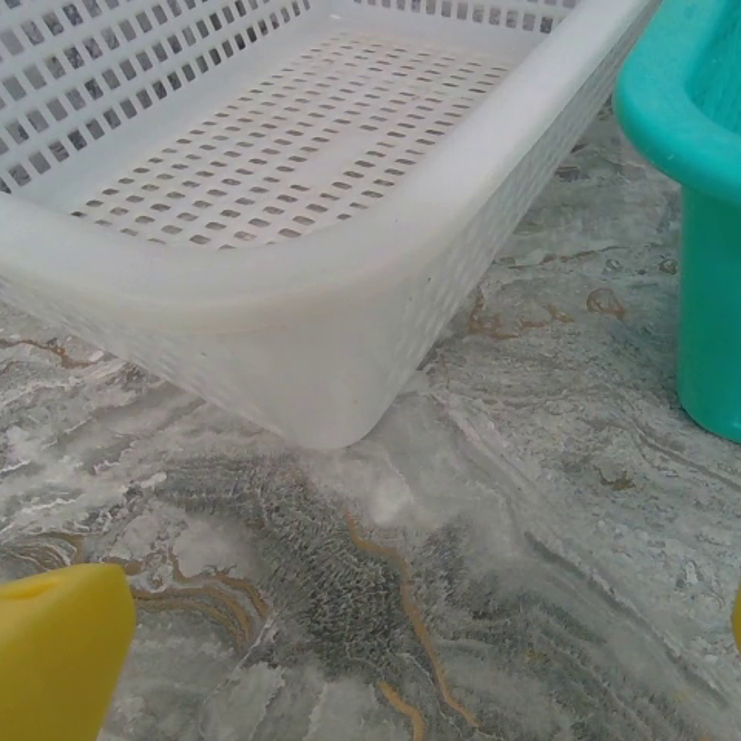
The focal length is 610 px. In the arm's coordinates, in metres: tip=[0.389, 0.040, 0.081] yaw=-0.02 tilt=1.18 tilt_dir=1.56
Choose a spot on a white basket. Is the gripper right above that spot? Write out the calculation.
White basket: at (229, 201)
Going straight down, the gripper lands at: (438, 706)
Offset right in the image ≈ -0.089 m
Offset up in the image ≈ 0.196 m
Image right, in the arm's axes = (cos(yaw), sin(yaw)) = (cos(-0.02), sin(-0.02)) = (1.000, -0.020)
Image up, in the arm's axes = (-sin(yaw), cos(yaw)) = (0.020, 1.000)
Move = offset right × image right + offset up × image up = -0.089 × (1.000, -0.020) + 0.196 × (0.020, 1.000) = (-0.085, 0.198) m
New position = tip + move = (0.389, 0.040) + (-0.085, 0.198) = (0.304, 0.238) m
Length of the move = √((-0.085)² + 0.198²) = 0.215 m
Lined up (within 0.02 m)? 0.215 ≥ 0.02, so no
